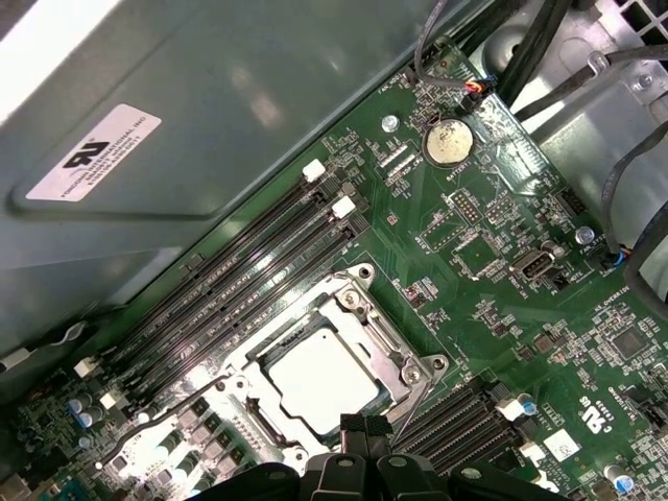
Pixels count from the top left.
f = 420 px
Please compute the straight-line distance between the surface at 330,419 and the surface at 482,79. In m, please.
0.166
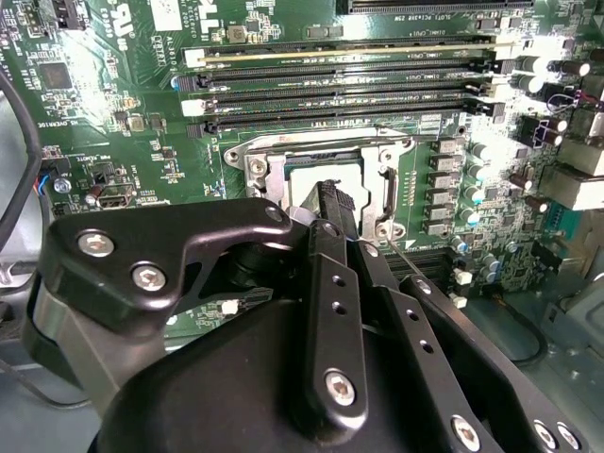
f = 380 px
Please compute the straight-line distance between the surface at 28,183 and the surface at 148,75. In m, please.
0.071
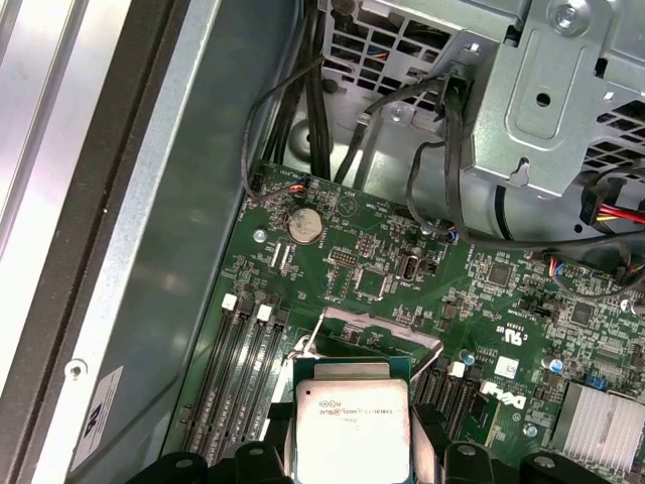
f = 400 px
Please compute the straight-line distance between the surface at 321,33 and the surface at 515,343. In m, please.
0.219
